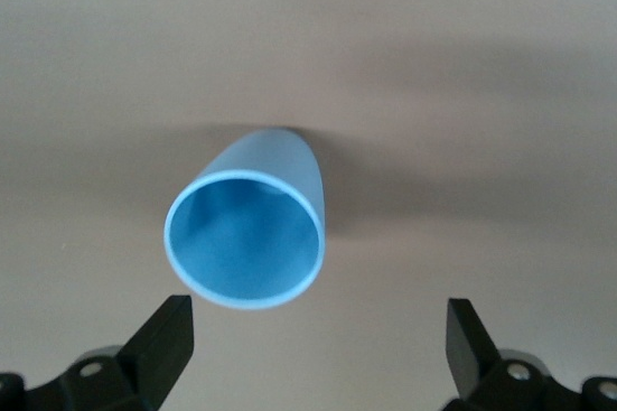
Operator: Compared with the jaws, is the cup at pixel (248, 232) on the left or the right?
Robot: My answer: left.
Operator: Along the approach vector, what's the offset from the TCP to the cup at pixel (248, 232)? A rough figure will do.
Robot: That'd be 12 centimetres.
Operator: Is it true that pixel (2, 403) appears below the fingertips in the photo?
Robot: Yes.
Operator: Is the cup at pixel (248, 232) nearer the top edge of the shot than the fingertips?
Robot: Yes.
